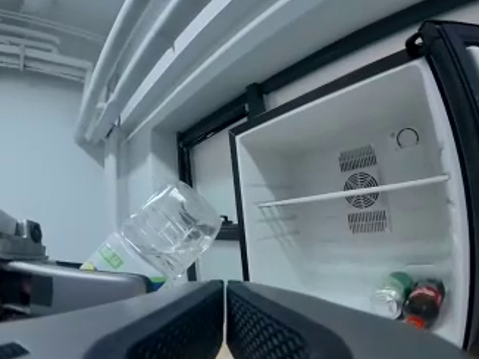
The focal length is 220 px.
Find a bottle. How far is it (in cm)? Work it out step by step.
Pixel: (163, 239)
Endpoints: (129, 218), (180, 272)
Span in pixels = √((180 − 129)² + (272 − 218)²) = 74 px
Actual span ≈ 5.7 cm
Distance from the camera = focal length × actual span ÷ span in pixels = 220 × 5.7 ÷ 74 = 16.9 cm
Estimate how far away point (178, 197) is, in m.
0.18
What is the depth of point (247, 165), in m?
0.49
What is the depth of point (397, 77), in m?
0.26
